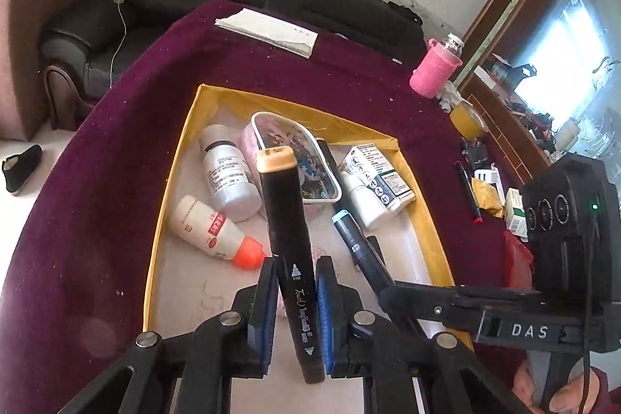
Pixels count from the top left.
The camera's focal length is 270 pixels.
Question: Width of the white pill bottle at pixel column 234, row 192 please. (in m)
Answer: 0.030 m or so.

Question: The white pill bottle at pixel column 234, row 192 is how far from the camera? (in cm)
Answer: 17.9 cm, roughly.

